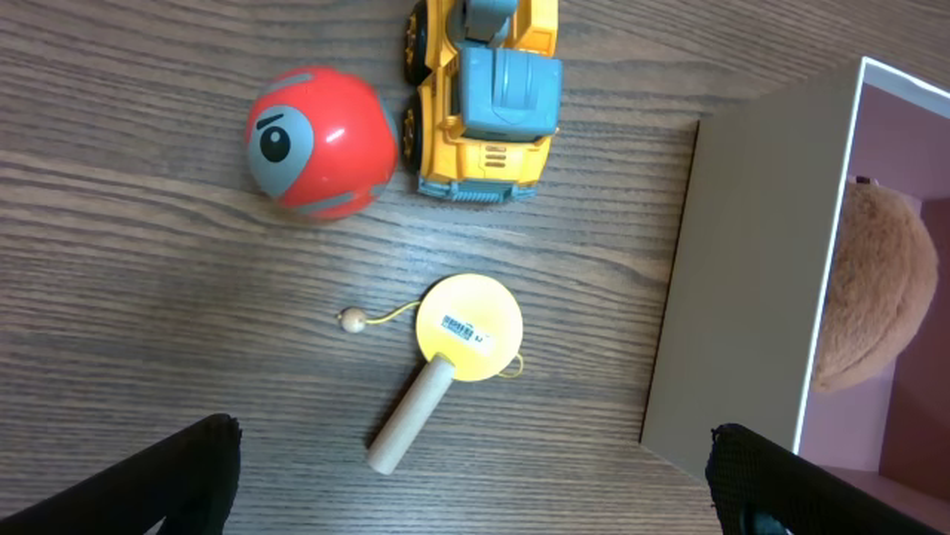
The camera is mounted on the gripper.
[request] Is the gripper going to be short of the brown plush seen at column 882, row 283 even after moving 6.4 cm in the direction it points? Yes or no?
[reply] yes
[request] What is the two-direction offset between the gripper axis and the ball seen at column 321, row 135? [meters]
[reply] It's 0.054 m left and 0.040 m up in the gripper's frame.
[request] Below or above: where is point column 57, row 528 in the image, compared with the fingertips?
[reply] In the image, point column 57, row 528 is below the fingertips.
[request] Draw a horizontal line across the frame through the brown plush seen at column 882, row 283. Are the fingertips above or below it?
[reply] In the frame, the fingertips are below the brown plush seen at column 882, row 283.
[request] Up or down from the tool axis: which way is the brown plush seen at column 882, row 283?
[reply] Move down.
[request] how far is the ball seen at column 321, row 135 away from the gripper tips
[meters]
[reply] 0.120 m.
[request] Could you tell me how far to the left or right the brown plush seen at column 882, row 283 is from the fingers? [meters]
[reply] 0.174 m right, approximately.
